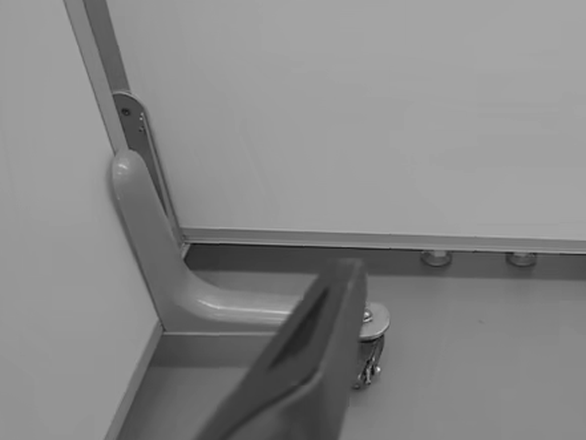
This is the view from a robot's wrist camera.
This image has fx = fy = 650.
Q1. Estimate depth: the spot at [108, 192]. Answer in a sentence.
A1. The spot at [108, 192] has a depth from the camera of 54.4 cm.

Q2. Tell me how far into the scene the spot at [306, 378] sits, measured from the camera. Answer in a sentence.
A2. The depth at the spot at [306, 378] is 8.2 cm.

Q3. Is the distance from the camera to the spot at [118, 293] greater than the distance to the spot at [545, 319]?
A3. No.

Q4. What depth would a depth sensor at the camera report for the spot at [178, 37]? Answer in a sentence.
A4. The spot at [178, 37] sits 61.0 cm from the camera.

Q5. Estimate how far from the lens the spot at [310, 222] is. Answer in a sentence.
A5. Measured from the camera, the spot at [310, 222] is 71.3 cm away.

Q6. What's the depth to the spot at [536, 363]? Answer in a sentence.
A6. The spot at [536, 363] has a depth from the camera of 64.2 cm.

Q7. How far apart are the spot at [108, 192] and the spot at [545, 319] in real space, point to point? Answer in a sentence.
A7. Taking depth into account, the spot at [108, 192] and the spot at [545, 319] are 45.8 cm apart.

